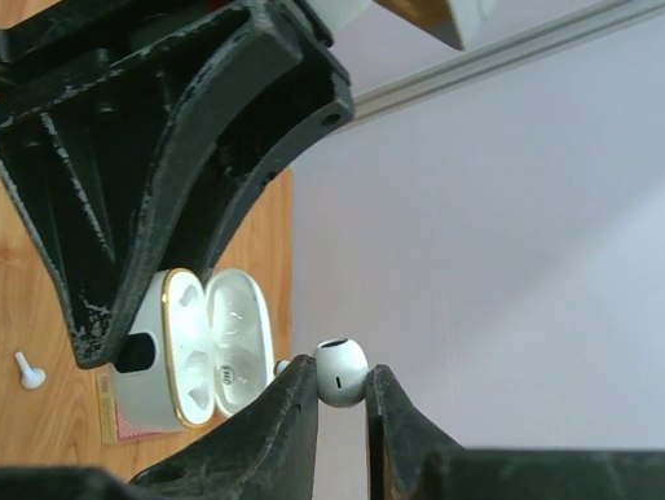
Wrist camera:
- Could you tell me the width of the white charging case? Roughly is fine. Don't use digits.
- two inches
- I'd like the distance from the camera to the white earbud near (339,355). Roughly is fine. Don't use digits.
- six inches
